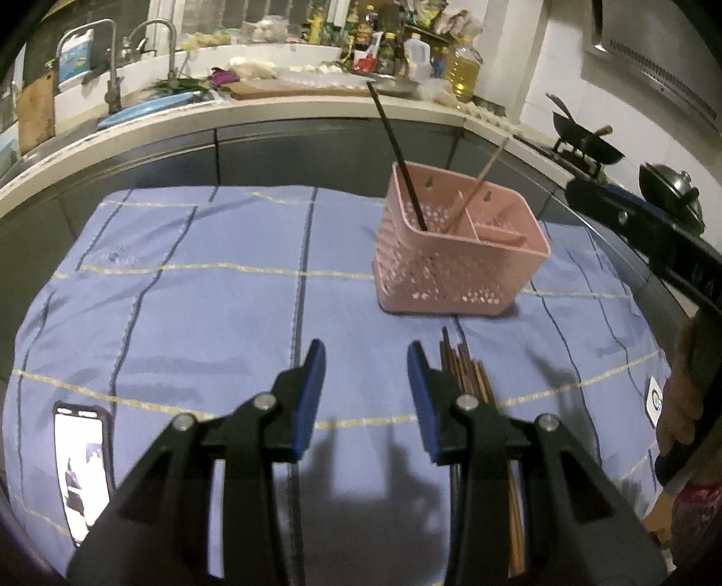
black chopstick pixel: 397,149
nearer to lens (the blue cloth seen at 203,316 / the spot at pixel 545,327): The blue cloth seen at 203,316
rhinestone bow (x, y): Can't see any rhinestone bow
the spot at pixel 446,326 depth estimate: 28.0 cm
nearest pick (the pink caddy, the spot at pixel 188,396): The spot at pixel 188,396
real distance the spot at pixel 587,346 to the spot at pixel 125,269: 60.2 cm
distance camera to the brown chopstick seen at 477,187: 26.2 cm
